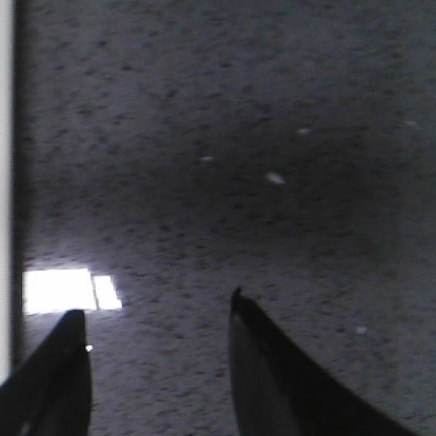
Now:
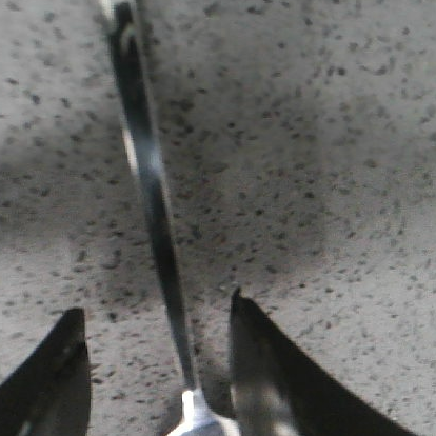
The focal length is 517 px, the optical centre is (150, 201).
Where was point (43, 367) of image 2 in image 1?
on the gripper
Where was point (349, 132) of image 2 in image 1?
out of view
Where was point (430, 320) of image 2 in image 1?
out of view
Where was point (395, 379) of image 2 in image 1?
out of view
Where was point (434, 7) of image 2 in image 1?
out of view
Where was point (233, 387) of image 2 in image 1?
on the gripper
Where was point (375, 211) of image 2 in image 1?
out of view
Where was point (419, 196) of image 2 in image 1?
out of view
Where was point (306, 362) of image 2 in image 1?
on the gripper
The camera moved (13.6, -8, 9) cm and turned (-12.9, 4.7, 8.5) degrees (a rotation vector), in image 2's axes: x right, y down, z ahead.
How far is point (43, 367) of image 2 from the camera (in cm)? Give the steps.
Same point in image 1: it moves with the camera, so can't triangulate
Depth by eye ≈ 8.1 cm
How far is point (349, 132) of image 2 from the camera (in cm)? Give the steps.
Same point in image 1: out of view, so can't triangulate
Depth by eye ≈ 13.9 cm
